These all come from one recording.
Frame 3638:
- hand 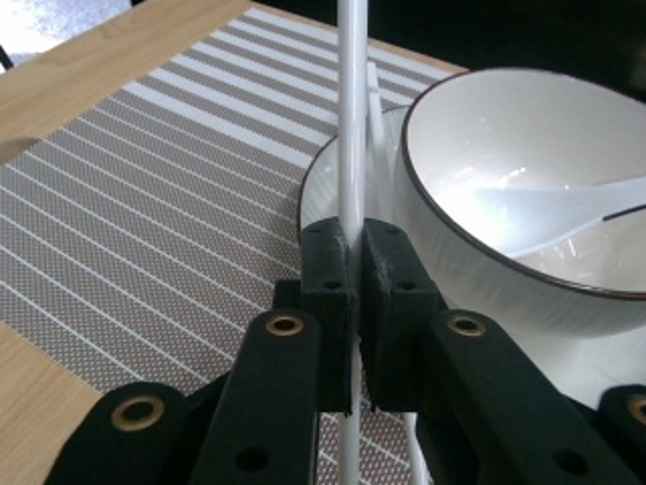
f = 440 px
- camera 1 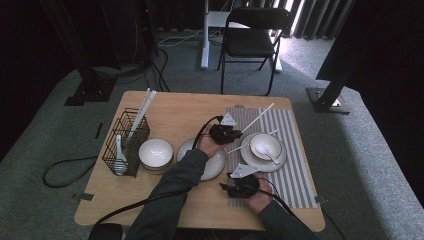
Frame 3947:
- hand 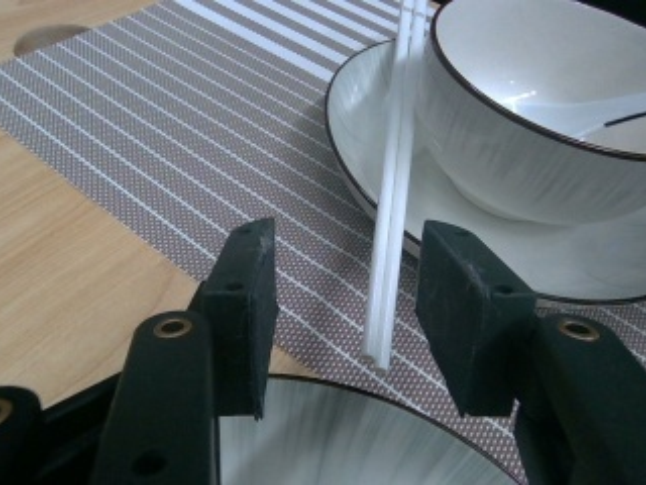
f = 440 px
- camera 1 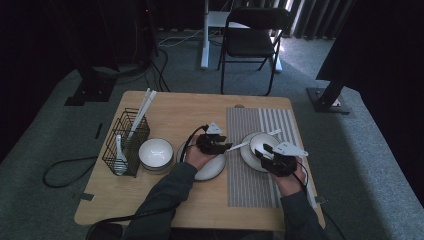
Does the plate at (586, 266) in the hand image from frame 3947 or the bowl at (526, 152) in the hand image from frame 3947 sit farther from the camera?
The plate
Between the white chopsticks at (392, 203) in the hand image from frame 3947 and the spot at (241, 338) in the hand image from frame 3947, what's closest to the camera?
The spot at (241, 338) in the hand image from frame 3947
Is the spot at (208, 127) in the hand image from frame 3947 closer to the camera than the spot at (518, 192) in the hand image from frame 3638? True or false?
False
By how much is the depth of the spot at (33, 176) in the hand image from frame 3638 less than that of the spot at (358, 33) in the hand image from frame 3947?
78 millimetres
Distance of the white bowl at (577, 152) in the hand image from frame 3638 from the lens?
190 millimetres
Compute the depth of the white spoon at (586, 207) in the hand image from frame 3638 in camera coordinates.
169 millimetres
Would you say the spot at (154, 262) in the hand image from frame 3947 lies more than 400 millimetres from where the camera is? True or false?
False
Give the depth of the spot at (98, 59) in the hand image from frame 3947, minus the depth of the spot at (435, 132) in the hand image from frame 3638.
71 millimetres
